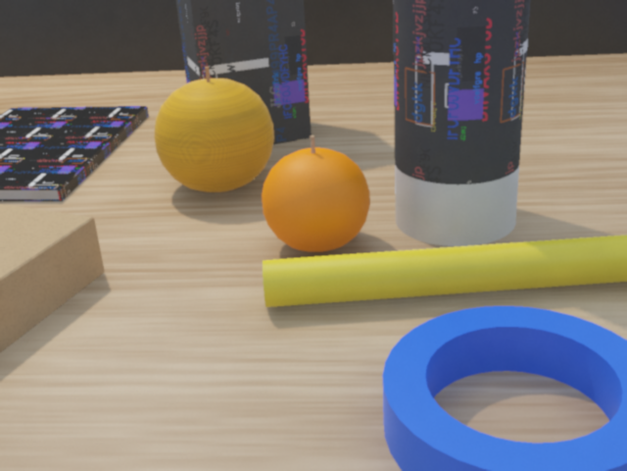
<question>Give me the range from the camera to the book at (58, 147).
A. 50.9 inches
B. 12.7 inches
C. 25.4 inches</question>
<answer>C</answer>
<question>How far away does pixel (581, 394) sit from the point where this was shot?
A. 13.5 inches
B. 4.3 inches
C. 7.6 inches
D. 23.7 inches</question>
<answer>A</answer>
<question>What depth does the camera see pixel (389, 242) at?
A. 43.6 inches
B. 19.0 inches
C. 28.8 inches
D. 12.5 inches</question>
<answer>B</answer>
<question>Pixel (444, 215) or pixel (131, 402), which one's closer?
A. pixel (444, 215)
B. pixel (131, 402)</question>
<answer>B</answer>
